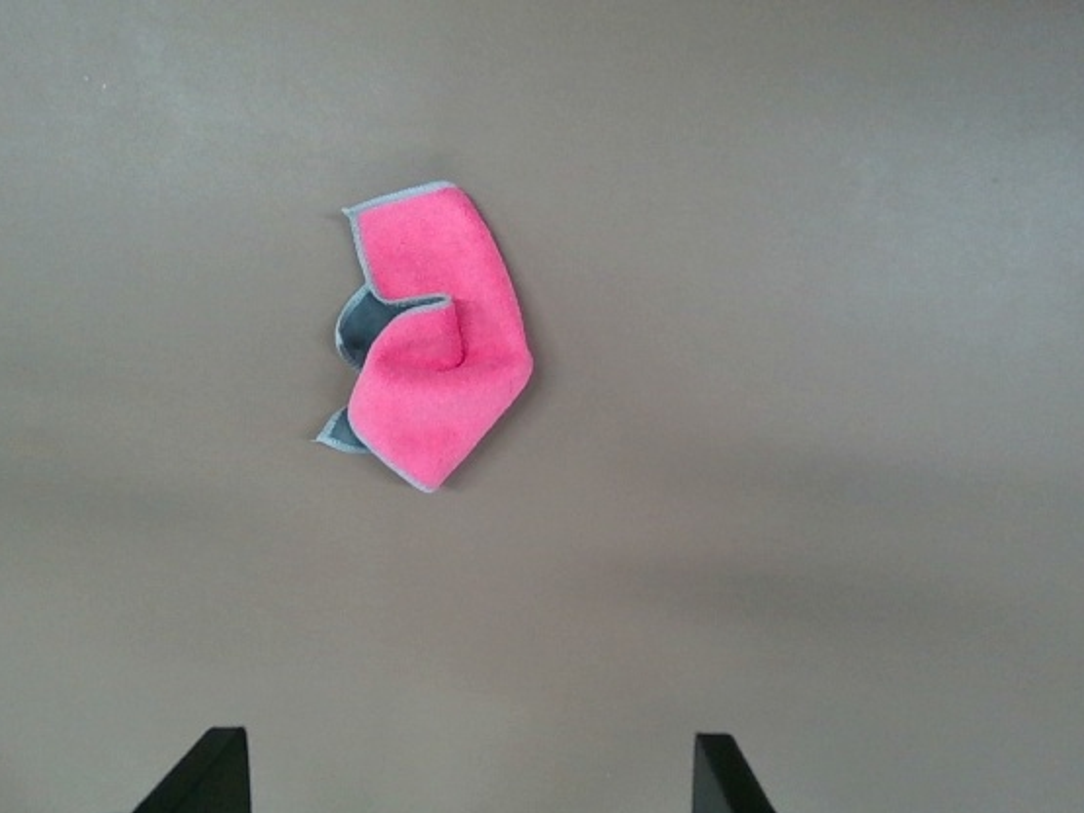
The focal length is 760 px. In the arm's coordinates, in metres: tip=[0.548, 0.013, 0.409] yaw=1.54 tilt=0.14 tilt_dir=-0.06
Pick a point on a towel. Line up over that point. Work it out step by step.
Towel: pixel (430, 331)
Spot straight below the gripper: (510, 411)
Error right in the picture: about -0.054 m
Error up in the picture: about 0.061 m
Picture right, in the arm's axes = (cos(yaw), sin(yaw)) = (cos(1.54), sin(1.54)) = (0.031, 1.000)
Picture up, in the arm's axes = (-sin(yaw), cos(yaw)) = (-1.000, 0.031)
Move = error right * picture right + error up * picture up = -0.054 * (0.031, 1.000) + 0.061 * (-1.000, 0.031) = (-0.063, -0.052) m
Goal = tip + move = (0.548, 0.013) + (-0.063, -0.052) = (0.485, -0.039) m
Length of the move = sqrt((-0.063)^2 + (-0.052)^2) = 0.082 m
Already lined up (within 0.02 m)? 0.082 >= 0.02, so no
